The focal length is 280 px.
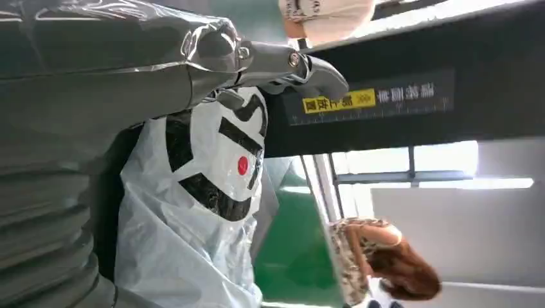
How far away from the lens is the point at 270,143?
16.15 inches
